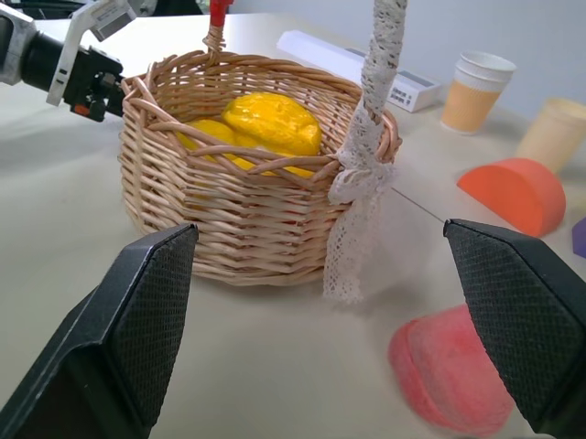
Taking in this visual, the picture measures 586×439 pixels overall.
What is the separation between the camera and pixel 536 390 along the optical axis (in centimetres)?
6.6

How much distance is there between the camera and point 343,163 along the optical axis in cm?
19.3

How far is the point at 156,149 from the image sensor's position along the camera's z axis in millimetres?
205

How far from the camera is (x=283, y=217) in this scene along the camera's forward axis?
20.4 cm

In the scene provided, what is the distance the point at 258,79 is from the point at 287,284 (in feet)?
0.646

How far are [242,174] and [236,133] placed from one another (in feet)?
0.455

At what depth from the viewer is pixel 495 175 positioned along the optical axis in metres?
0.369

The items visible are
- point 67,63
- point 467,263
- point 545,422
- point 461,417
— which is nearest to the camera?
point 545,422

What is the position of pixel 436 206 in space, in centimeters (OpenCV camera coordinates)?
(15.2, -1.3, 37.1)

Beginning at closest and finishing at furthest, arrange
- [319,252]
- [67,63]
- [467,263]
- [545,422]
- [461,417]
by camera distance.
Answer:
[545,422] → [467,263] → [461,417] → [319,252] → [67,63]

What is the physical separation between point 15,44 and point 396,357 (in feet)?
1.198

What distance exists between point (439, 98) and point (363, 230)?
50.8cm

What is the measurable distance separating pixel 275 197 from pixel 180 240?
111 mm

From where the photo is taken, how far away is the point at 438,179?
0.417m

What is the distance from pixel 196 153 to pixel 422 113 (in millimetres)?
474

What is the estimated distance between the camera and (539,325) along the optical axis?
0.213ft

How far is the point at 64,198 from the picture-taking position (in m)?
0.292

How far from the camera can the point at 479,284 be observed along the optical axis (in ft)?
0.280

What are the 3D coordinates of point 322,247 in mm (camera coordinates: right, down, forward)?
(22, 18, 228)

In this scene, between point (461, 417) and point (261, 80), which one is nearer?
point (461, 417)

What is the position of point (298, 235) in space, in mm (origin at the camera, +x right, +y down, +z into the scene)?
(6, 10, 215)

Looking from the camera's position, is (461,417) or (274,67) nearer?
(461,417)
